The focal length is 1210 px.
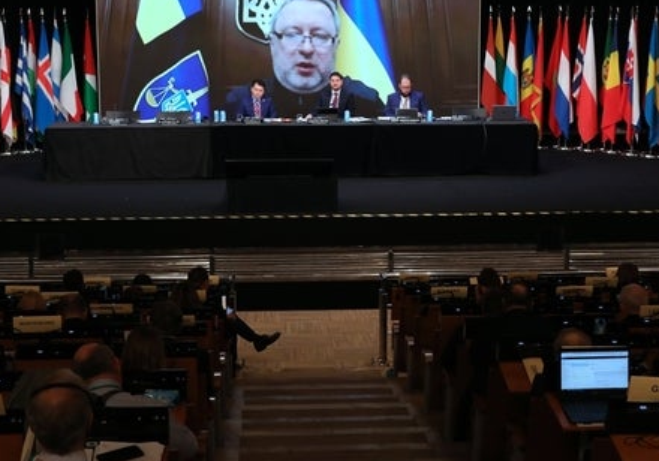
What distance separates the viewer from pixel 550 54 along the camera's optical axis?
67.8 feet

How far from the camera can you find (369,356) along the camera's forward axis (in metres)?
10.7

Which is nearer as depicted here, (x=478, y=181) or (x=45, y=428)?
(x=45, y=428)

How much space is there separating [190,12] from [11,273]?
747 centimetres

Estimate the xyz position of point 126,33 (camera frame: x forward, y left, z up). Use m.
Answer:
(19.22, 3.23, 3.14)

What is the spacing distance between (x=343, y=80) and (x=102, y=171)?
4.47 metres

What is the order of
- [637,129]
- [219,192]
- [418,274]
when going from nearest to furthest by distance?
[418,274] → [219,192] → [637,129]

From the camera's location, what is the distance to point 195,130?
15902 millimetres

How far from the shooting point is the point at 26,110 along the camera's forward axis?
1903 centimetres

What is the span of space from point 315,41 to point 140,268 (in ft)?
24.6

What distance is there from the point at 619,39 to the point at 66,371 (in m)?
18.1

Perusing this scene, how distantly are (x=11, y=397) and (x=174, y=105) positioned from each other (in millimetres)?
14246

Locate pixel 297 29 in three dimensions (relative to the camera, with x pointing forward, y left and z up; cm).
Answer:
(1932, 51, 321)

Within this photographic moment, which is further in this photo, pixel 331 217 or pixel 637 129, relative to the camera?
pixel 637 129

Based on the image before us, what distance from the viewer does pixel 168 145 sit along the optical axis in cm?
1600

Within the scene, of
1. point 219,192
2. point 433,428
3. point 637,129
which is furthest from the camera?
point 637,129

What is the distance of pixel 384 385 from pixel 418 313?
67 centimetres

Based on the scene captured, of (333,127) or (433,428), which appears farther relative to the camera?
(333,127)

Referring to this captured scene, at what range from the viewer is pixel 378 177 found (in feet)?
53.7

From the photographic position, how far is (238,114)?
16602 mm

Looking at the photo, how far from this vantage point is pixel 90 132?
52.2 feet

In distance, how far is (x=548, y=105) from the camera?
20.1 metres

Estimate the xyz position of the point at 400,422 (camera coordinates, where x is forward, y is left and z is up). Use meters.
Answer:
(8.15, -0.47, -1.28)
